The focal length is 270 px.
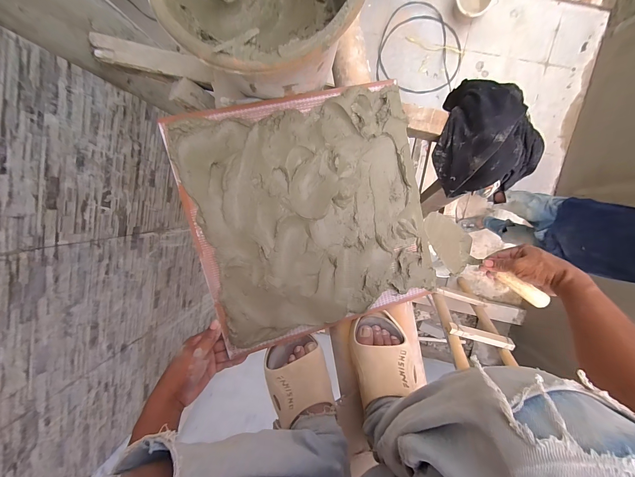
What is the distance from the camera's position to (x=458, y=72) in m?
1.884

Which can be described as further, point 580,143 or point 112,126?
point 580,143

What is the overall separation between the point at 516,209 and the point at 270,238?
148.8 centimetres

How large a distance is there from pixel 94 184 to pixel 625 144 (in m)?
2.603

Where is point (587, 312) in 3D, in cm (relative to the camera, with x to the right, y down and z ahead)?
(35.0, 9.6, 34.7)

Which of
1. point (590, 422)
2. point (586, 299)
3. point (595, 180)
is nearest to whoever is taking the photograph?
point (590, 422)

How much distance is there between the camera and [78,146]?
2.015ft

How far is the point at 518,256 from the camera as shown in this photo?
466 mm

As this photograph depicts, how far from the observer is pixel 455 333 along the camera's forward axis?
1.458 m

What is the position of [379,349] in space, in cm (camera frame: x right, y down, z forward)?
(10.5, 18.9, 45.5)

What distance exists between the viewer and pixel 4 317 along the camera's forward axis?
0.541 meters

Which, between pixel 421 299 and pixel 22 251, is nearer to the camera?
pixel 22 251

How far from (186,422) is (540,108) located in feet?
9.128

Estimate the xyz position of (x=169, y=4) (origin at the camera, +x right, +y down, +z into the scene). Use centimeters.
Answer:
(-18.1, -28.7, 32.8)

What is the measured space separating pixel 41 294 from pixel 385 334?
754 mm

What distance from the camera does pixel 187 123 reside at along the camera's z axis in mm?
399

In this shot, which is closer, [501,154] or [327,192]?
[327,192]

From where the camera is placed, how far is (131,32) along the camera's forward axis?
2.259 feet

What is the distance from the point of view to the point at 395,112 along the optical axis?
1.505 ft

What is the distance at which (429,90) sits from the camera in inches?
75.54

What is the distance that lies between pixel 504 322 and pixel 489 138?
201.8cm

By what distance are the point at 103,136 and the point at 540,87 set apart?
252.0cm

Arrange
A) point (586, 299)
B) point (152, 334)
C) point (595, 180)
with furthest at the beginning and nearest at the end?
point (595, 180) → point (152, 334) → point (586, 299)
